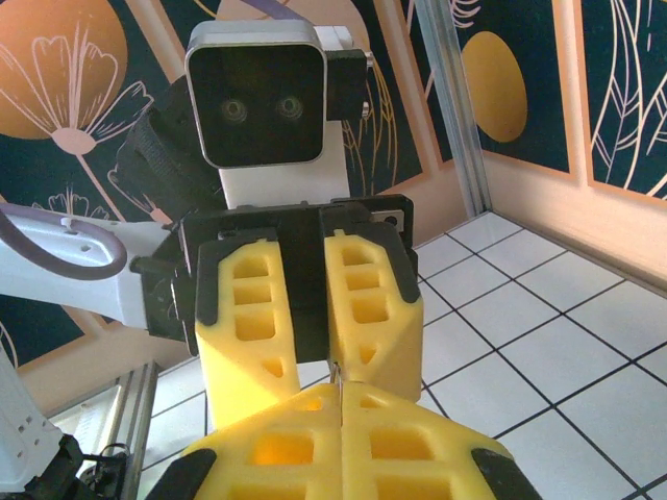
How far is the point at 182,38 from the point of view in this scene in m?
0.612

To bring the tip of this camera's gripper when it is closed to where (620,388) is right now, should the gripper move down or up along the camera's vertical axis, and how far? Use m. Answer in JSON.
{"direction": "down", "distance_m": 0.103}

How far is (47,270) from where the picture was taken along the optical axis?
0.248 m

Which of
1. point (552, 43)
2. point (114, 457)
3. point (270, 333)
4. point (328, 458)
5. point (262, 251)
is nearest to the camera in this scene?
point (328, 458)

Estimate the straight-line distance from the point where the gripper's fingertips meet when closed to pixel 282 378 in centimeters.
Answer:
1.6

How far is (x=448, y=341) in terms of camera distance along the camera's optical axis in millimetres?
560

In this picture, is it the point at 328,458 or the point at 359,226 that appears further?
the point at 359,226

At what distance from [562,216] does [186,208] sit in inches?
23.81

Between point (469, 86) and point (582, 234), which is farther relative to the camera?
point (469, 86)

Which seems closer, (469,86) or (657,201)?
(657,201)

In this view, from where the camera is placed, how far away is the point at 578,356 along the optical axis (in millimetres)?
467

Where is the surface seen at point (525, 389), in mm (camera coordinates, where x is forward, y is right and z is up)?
(459, 216, -151)

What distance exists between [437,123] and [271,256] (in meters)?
0.714

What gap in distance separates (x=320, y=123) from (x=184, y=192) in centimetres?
10.4

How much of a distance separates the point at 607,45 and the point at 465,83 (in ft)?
0.966

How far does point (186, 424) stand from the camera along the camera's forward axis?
2.022 feet

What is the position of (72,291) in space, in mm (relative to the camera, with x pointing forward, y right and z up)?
(260, -166, -23)

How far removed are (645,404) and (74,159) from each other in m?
0.802

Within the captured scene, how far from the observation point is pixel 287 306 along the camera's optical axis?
0.383 feet

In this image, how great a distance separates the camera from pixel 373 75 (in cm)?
70.7

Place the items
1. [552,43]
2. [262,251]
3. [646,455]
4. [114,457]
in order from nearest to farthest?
[262,251]
[646,455]
[552,43]
[114,457]

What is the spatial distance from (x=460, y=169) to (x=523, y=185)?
143 millimetres

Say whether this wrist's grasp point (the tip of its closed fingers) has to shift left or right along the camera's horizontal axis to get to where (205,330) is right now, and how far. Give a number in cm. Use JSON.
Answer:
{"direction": "left", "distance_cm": 3.6}

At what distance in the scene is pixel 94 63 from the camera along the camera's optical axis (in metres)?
0.595

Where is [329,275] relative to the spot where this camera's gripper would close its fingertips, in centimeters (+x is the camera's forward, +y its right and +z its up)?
(3.4, -0.3, 2.8)

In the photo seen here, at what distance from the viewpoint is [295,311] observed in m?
0.169

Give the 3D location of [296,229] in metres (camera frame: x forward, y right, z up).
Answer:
(0.157, -0.014, 0.009)
